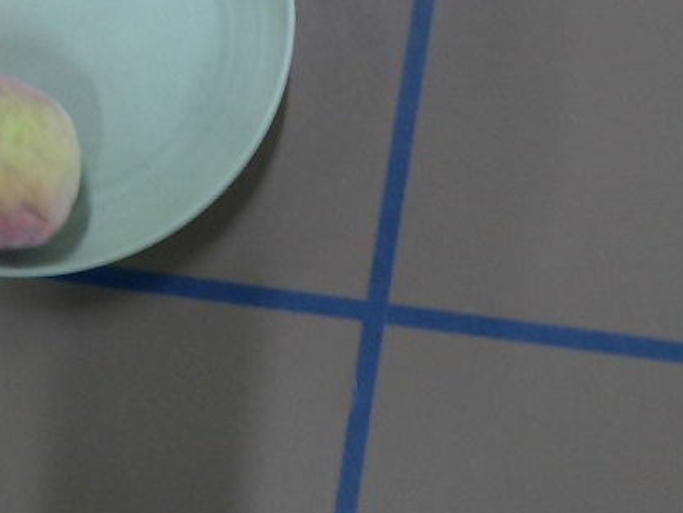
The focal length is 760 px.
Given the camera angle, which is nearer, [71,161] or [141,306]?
[71,161]

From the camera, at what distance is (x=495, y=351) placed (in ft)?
1.217

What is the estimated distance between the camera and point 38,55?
1.161 feet

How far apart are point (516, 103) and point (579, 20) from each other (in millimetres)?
52

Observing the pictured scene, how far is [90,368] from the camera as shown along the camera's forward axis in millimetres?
360

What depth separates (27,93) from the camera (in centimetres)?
31.0

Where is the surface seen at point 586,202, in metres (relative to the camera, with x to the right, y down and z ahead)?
(0.118, -0.026, 0.374)

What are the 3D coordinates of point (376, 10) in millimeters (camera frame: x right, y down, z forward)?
(17, -120, 368)

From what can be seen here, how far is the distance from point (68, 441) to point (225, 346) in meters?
0.086

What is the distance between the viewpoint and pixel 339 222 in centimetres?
36.7

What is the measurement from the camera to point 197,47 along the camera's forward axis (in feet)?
1.172

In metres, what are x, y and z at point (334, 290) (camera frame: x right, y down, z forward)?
(-0.003, 0.016, 0.367)

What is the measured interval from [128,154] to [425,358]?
0.171m

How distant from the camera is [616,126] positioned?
1.229 feet

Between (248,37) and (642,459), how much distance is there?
27.3 cm

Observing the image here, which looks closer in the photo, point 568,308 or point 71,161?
point 71,161

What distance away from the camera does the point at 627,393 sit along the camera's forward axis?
0.375m

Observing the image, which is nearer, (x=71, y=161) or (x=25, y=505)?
(x=71, y=161)

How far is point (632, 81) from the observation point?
1.232 feet

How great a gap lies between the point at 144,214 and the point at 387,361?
0.133m

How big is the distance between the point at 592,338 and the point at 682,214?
2.92 inches
